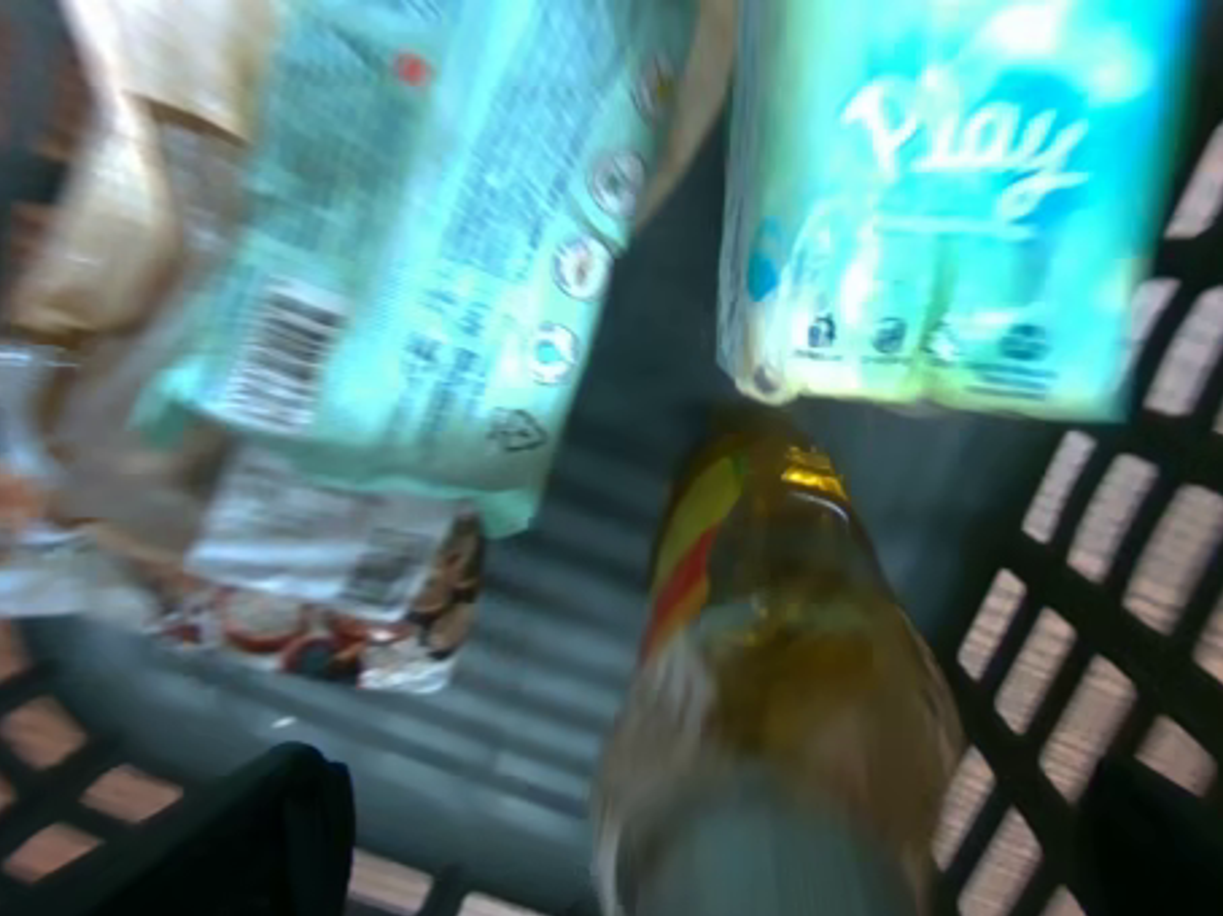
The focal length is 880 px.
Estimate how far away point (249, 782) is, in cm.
8.1
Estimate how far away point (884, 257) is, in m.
0.105
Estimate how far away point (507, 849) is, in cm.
24.9
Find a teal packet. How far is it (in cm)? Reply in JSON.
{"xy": [386, 327], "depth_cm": 16.6}
